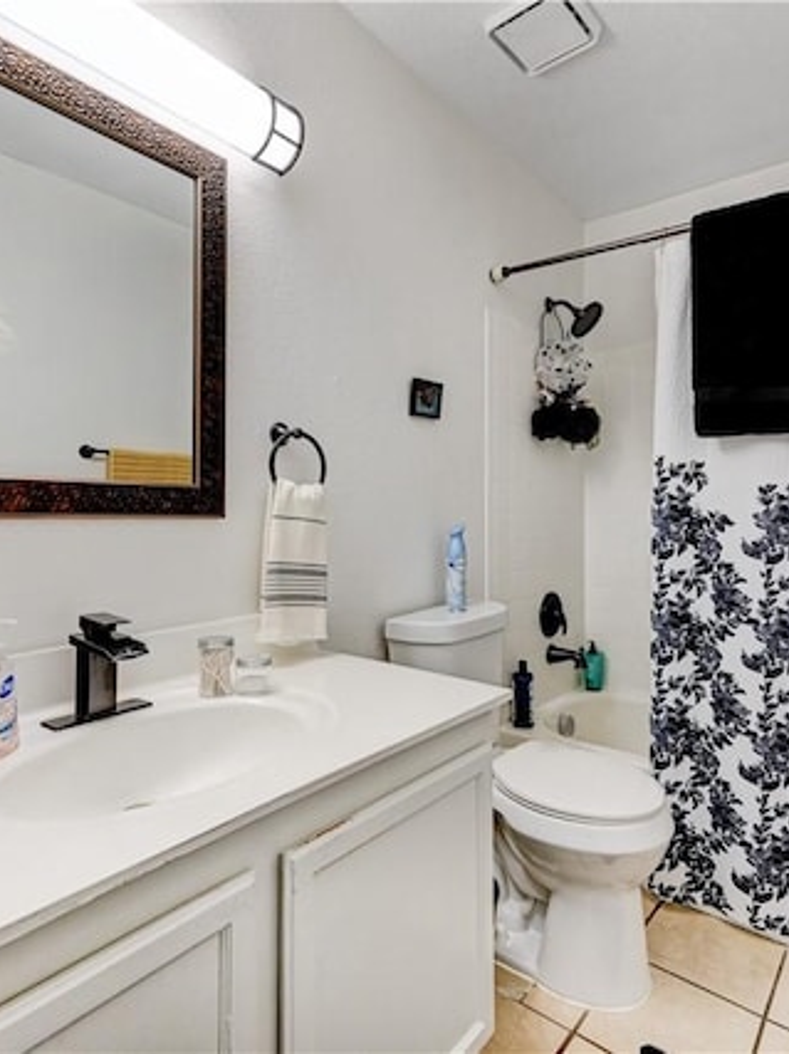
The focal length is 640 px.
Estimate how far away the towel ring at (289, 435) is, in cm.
139.6
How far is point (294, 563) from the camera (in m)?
1.328
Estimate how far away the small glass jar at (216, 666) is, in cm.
114.8
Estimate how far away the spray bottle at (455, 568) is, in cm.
175.8
